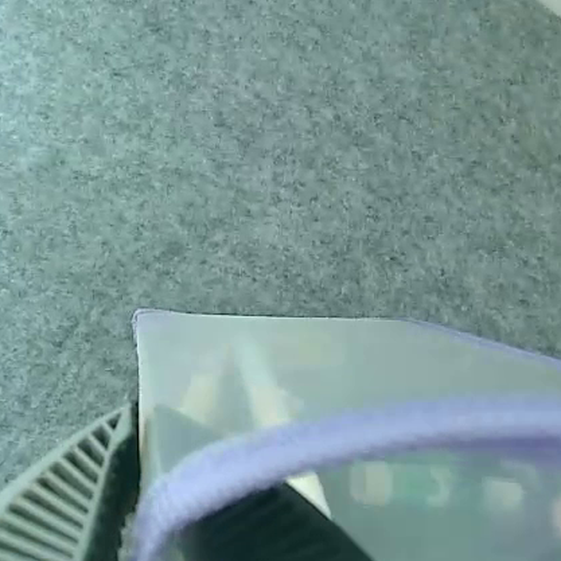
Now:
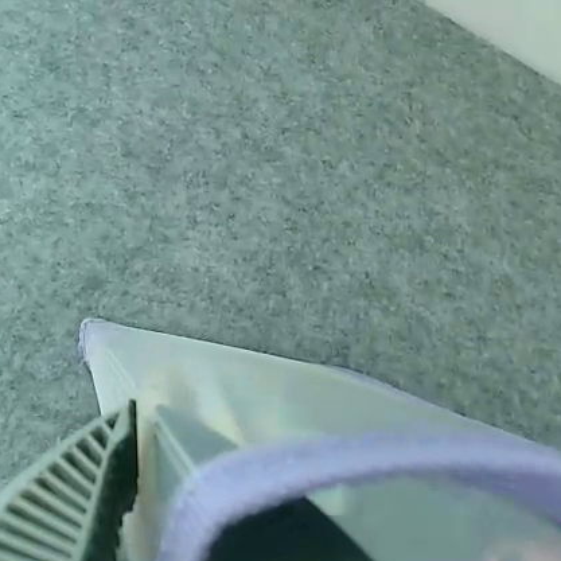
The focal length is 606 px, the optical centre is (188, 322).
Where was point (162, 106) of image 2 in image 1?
[258, 79]
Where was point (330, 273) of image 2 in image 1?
[406, 266]
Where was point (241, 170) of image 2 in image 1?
[329, 152]
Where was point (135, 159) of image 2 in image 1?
[226, 130]
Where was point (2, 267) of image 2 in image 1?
[88, 222]
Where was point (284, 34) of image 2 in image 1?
[388, 16]
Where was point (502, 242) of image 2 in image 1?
out of view
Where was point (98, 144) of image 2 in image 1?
[192, 111]
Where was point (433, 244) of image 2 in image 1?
[514, 248]
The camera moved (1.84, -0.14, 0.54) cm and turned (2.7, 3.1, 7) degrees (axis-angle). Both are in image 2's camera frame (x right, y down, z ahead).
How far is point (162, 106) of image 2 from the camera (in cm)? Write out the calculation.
In image 1: (258, 79)
Lens distortion: small
With the camera's turn undone = (258, 79) rotated by (-2.7, -3.1, -7) degrees = (196, 108)
Disparity in x = 196 - 162 = 34 px
Pixels from centre = 196 - 188 = 8 px
Depth = (focal length * move right - pixels from centre * move ahead) / disparity = (606 * 1.84 - 8 * 0.54) / 34 = (1115.04 - 4.32) / 34 = 1110.72 / 34 = 32.7 cm
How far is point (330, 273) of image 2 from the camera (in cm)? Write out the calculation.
In image 1: (406, 266)
Lens distortion: small
With the camera's turn undone = (406, 266) rotated by (-2.7, -3.1, -7) degrees = (362, 272)
Disparity in x = 362 - 330 = 32 px
Pixels from centre = 362 - 188 = 174 px
Depth = (focal length * move right - pixels from centre * move ahead) / disparity = (606 * 1.84 - 174 * 0.54) / 32 = (1115.04 - 93.96) / 32 = 1021.08 / 32 = 31.9 cm
